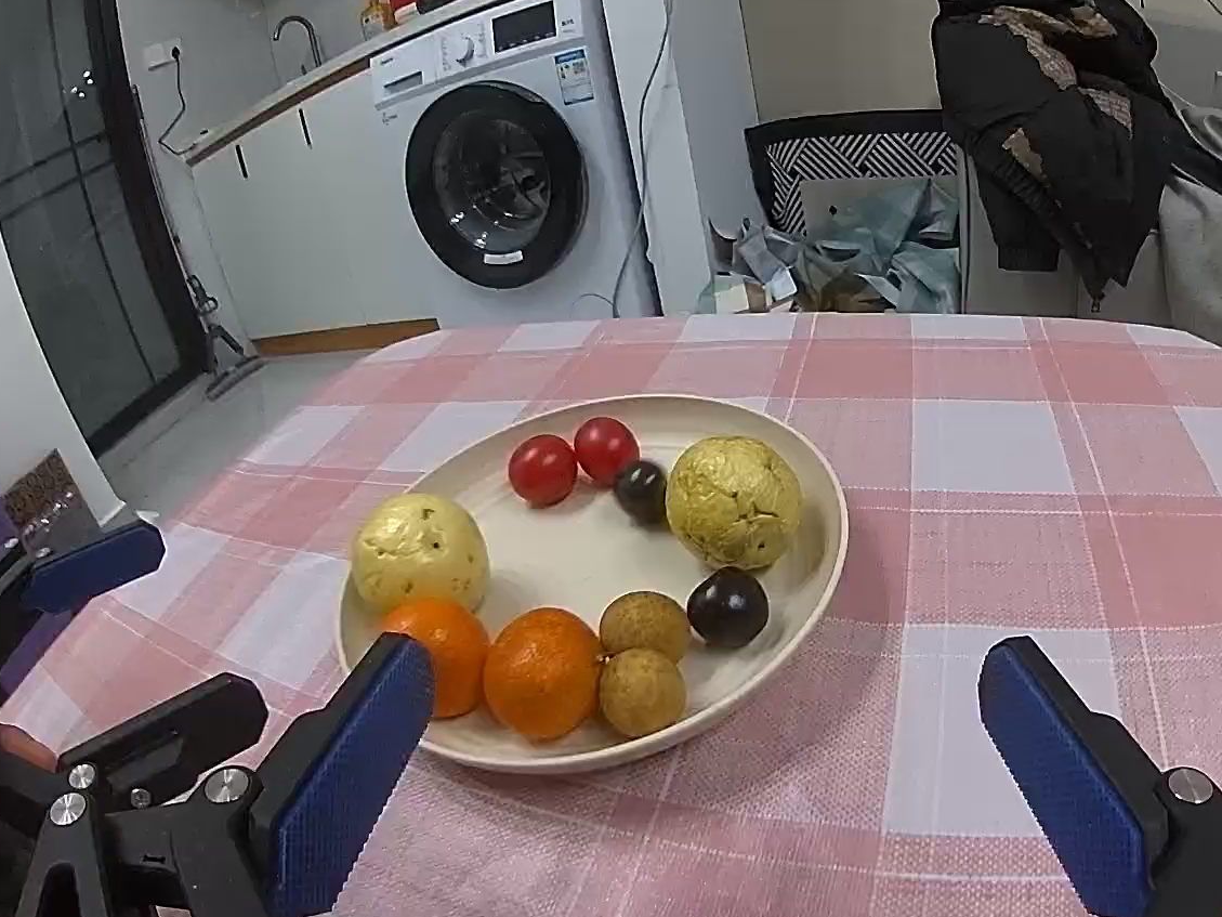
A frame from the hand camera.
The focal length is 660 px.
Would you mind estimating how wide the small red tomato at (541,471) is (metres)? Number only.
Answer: 0.031
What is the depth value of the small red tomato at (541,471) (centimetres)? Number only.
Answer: 29.3
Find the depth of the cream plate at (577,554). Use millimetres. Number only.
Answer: 271
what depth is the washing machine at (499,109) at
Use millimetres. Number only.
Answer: 1323
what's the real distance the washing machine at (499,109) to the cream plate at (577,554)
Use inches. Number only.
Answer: 55.5
